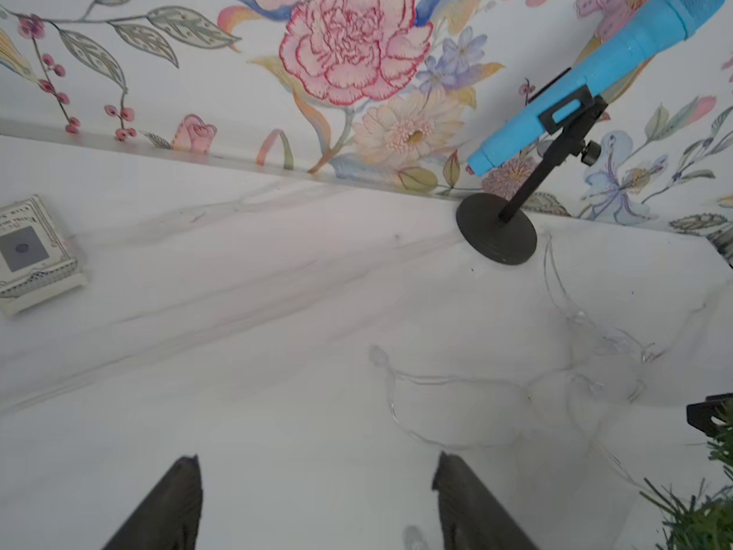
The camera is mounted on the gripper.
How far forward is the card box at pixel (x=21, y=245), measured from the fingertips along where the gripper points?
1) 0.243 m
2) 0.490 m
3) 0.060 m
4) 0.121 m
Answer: 1
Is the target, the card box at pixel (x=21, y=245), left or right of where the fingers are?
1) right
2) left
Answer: 2
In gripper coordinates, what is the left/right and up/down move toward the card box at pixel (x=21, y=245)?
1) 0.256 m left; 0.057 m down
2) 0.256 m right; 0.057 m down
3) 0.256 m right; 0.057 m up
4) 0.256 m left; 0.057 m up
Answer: 1
